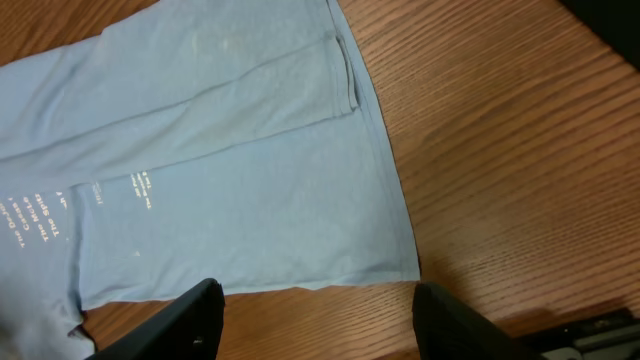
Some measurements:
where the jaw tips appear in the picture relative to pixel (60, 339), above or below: Above.
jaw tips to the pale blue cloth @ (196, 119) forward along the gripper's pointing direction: 235 mm.
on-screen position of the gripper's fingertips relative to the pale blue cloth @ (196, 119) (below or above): Below.
